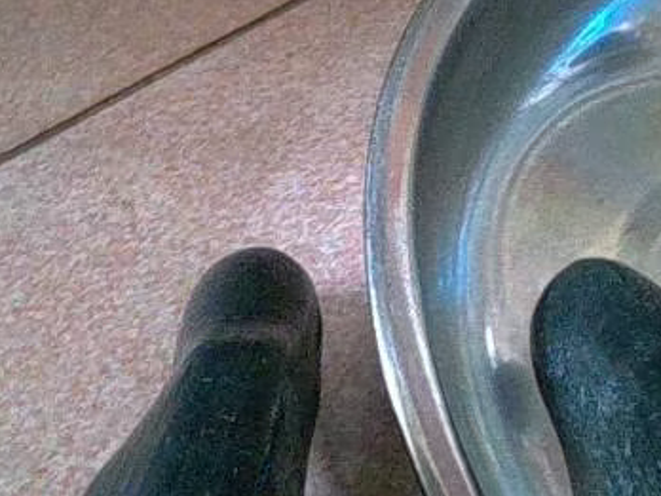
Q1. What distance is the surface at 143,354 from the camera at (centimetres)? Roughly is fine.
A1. 11 cm

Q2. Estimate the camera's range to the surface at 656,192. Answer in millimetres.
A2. 145 mm

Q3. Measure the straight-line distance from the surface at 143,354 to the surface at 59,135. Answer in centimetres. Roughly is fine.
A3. 4 cm

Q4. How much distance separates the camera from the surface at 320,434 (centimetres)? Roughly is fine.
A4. 11 cm

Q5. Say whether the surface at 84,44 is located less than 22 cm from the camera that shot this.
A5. yes

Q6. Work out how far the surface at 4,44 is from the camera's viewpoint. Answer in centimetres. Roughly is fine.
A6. 13 cm

